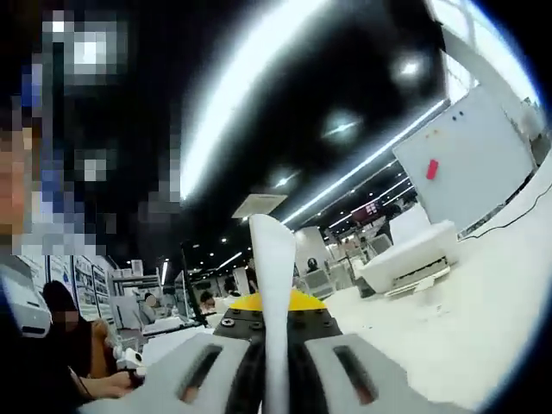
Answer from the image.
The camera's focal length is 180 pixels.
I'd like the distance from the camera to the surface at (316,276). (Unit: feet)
The camera is 9.4 ft from the surface at (316,276).
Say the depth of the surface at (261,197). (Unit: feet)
Maybe 11.2 ft.
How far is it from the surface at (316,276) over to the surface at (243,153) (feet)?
About 7.5 ft, straight-line.
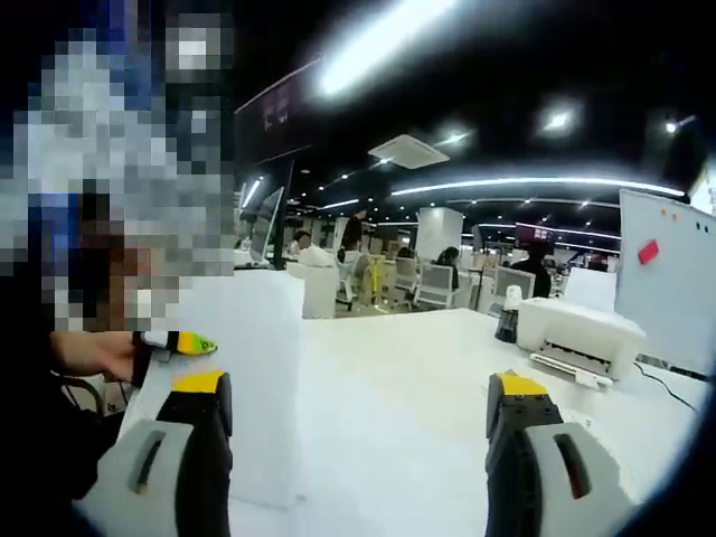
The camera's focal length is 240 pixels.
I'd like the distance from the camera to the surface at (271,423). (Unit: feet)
The camera is 0.8 ft from the surface at (271,423).
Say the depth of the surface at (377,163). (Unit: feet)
Maybe 12.9 ft.
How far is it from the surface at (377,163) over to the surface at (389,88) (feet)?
About 6.5 ft, straight-line.
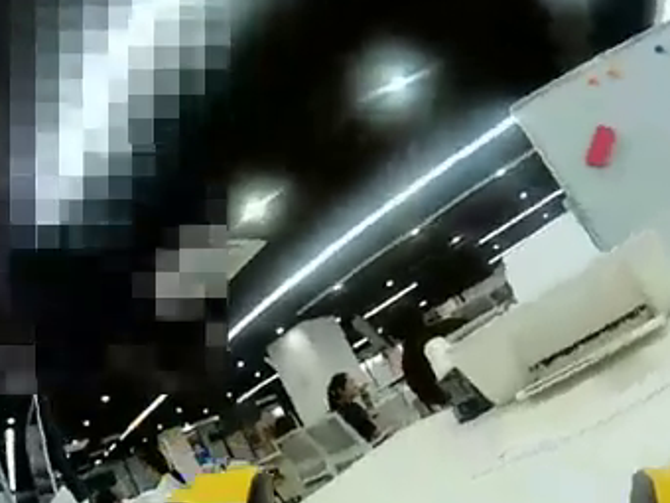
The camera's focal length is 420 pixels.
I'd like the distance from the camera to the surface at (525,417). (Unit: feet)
The camera is 1.7 ft from the surface at (525,417).
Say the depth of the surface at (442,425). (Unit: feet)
Maybe 2.8 ft.
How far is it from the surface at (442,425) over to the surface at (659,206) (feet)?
About 2.4 ft, straight-line.
